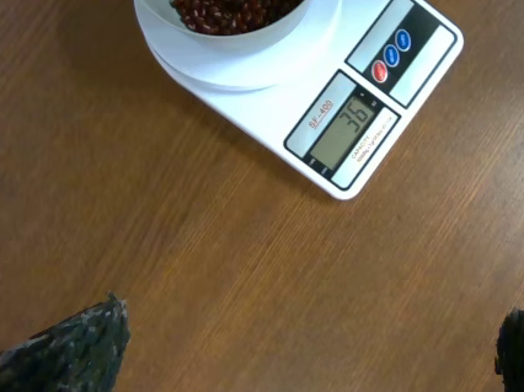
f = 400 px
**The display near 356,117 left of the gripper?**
No

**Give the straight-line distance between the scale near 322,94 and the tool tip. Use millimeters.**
210 mm in a straight line.

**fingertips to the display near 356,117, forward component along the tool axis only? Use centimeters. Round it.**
Approximately 20 cm.

